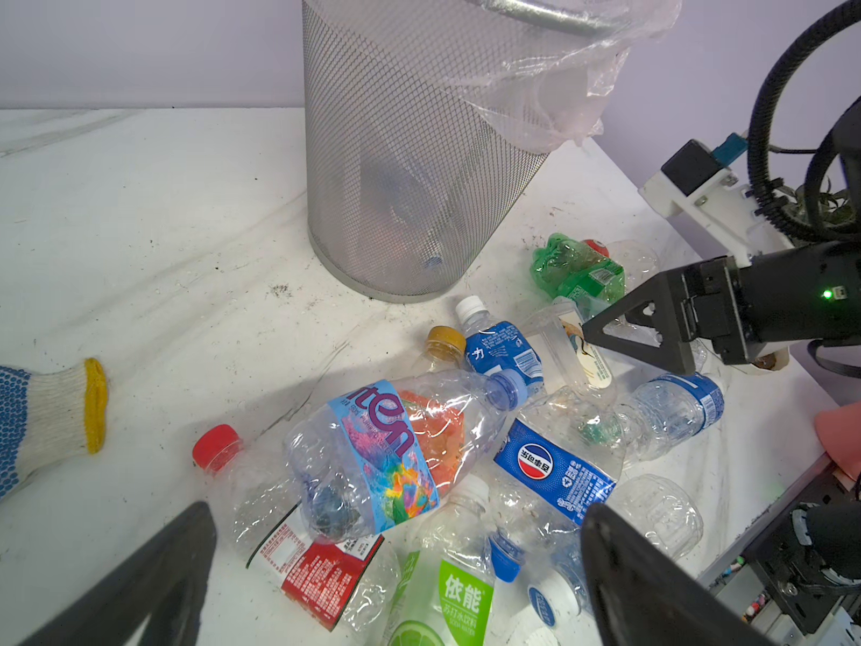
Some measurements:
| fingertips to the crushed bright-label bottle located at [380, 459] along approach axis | 0.113 m |
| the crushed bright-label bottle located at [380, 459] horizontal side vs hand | left |
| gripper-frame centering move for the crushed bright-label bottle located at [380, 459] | left 0.012 m; down 0.097 m |
